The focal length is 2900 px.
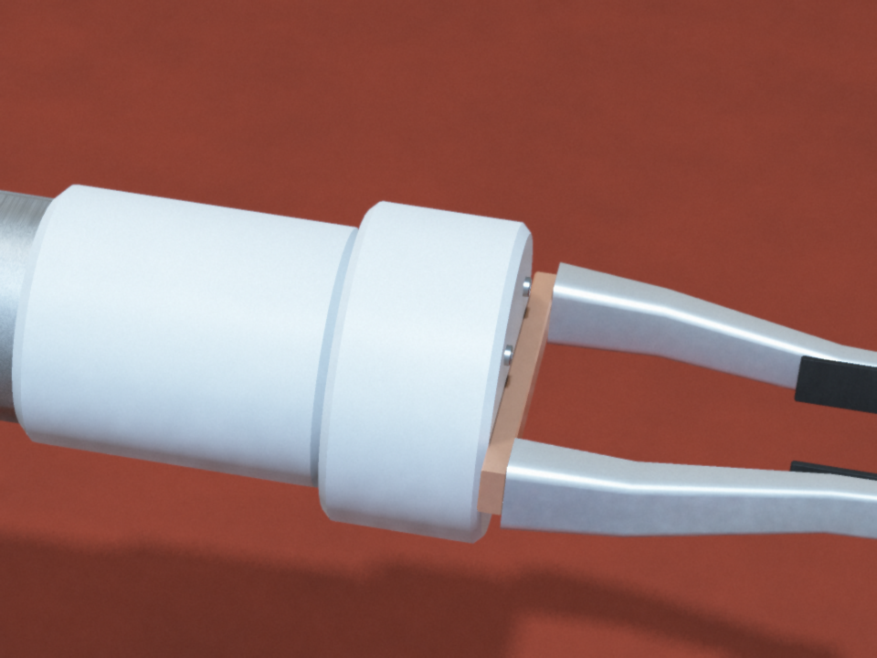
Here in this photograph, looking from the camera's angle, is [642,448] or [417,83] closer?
[642,448]

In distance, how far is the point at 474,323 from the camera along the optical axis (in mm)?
662

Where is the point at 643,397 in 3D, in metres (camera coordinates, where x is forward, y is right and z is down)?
(1.053, 0.074, 0.025)

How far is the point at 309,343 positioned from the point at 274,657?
0.269 meters

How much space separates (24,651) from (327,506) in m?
0.264

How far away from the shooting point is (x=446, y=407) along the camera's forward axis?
66.1cm

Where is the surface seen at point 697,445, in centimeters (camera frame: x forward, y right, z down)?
(102.7, 9.2, 4.1)

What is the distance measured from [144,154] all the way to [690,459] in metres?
0.300

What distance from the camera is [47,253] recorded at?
68.0cm

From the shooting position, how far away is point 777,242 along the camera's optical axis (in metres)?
1.151

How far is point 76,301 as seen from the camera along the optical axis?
26.61 inches

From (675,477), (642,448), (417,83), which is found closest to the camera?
(675,477)

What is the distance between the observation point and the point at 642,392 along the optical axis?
3.463 ft

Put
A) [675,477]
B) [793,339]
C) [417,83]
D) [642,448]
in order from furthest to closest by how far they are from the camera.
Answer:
[417,83] → [642,448] → [793,339] → [675,477]

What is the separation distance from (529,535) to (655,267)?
18.8 centimetres

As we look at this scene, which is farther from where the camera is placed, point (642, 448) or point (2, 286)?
point (642, 448)

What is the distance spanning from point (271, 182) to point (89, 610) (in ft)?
0.956

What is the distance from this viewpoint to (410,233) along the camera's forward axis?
678 mm

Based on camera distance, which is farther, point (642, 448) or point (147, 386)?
point (642, 448)

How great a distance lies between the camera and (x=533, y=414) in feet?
3.417

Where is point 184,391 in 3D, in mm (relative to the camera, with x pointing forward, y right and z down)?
(676, -59, 15)

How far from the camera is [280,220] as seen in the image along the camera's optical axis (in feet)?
2.279

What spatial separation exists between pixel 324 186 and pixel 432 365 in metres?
0.525
